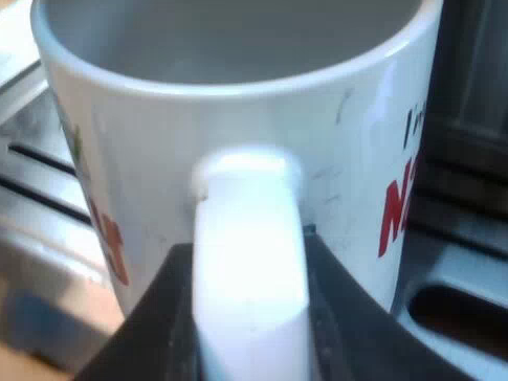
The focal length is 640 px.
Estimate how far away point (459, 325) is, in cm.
18.1
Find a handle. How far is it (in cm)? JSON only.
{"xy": [249, 263], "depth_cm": 8.9}
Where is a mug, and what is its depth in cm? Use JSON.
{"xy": [238, 53], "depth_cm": 17.3}
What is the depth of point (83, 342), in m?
0.192
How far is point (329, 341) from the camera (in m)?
0.077
